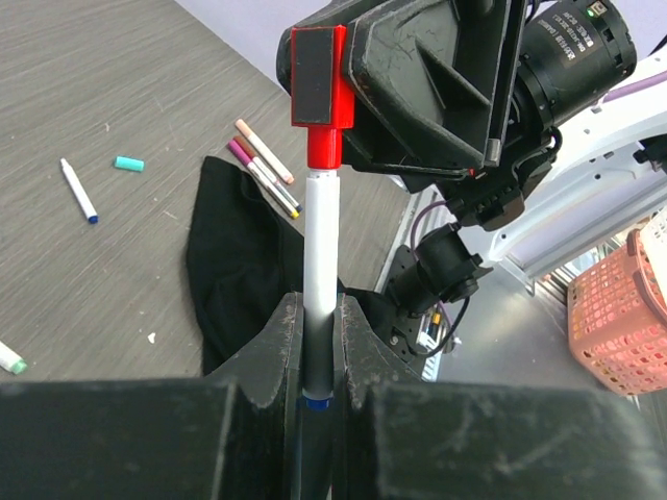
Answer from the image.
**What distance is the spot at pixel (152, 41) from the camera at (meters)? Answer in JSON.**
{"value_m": 0.661}

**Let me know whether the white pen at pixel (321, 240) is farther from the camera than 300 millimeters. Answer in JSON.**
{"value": false}

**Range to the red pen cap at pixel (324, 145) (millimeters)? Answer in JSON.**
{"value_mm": 111}

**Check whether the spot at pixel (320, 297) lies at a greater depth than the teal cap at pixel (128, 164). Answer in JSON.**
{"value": false}

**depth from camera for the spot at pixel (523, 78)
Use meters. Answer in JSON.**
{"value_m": 0.238}

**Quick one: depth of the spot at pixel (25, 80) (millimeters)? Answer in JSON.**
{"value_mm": 499}

